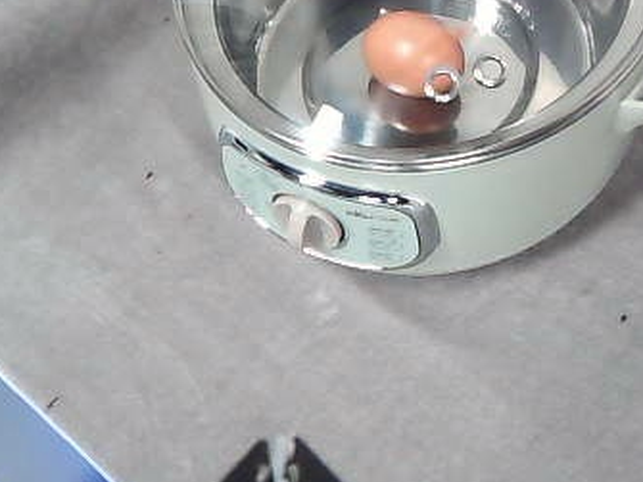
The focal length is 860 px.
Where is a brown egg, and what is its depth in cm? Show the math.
Location: (407, 43)
Endpoints: (363, 54), (463, 54)
Size in the image = 463 - 363 = 100 px
True size ≈ 5.5 cm
Depth = focal length × true size / size in the image = 860 × 5.5 / 100 = 47.3 cm
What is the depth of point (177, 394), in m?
0.503
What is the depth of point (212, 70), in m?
0.424
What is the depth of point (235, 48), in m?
0.464
